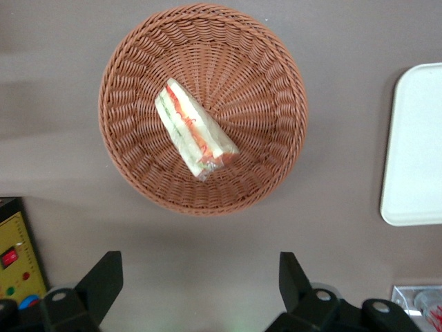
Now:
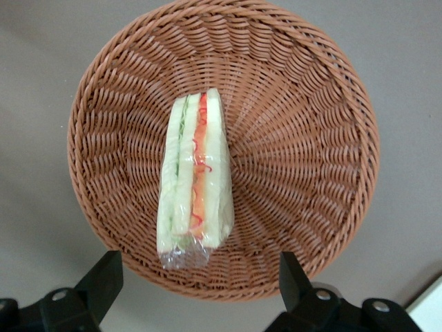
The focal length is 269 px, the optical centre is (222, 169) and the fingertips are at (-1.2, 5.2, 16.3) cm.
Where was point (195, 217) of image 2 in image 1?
[202, 147]
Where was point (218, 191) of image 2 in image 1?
[206, 127]
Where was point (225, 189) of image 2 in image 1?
[212, 125]
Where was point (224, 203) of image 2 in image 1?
[216, 133]
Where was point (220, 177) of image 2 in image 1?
[202, 120]
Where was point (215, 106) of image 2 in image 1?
[178, 88]
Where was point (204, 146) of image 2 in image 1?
[184, 111]
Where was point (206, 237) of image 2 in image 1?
[214, 152]
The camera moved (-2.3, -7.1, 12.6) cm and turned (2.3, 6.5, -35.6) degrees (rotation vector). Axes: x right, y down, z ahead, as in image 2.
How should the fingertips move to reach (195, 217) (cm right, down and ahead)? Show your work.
Same point in image 1: (202, 147)
Lens distortion: small
Without the rotation = (202, 147) rotated by (-2.3, -6.5, 35.6) degrees = (187, 140)
Parallax in y = 140 - 217 = -77 px
Pixels from centre = 140 - 169 = -29 px
Depth = (focal length * move down - pixels from centre * move ahead) / parallax = (269 * (-7.1) - (-29) * 12.6) / (-77) = (-1909.9 - (-365.4)) / (-77) = -1544.5 / (-77) = 20.1 cm
Right of the camera = (x - centre x) * depth / focal length = (195 - 222) * 20.1 / 269 = -2.0 cm
Down from the camera = (y - centre y) * depth / focal length = (217 - 169) * 20.1 / 269 = 3.6 cm
Offset = (right, down, depth) - fingertips = (-2.0, 3.6, 20.1) - (-1.2, 5.2, 16.3) = (-0.8, -1.6, 3.8) cm
Between the fingers? no
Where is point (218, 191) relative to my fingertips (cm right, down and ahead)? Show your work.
Same point in image 1: (206, 127)
Lens distortion: small
Without the rotation = (206, 127) rotated by (-2.3, -6.5, 35.6) degrees = (202, 126)
Parallax in y = 126 - 191 = -65 px
Pixels from centre = 126 - 169 = -43 px
Depth = (focal length * move down - pixels from centre * move ahead) / parallax = (269 * (-7.1) - (-43) * 12.6) / (-65) = (-1909.9 - (-541.8)) / (-65) = -1368.1 / (-65) = 21.0 cm
Right of the camera = (x - centre x) * depth / focal length = (218 - 222) * 21.0 / 269 = -0.3 cm
Down from the camera = (y - centre y) * depth / focal length = (191 - 169) * 21.0 / 269 = 1.7 cm
Offset = (right, down, depth) - fingertips = (-0.3, 1.7, 21.0) - (-1.2, 5.2, 16.3) = (0.9, -3.5, 4.7) cm
Between the fingers? no
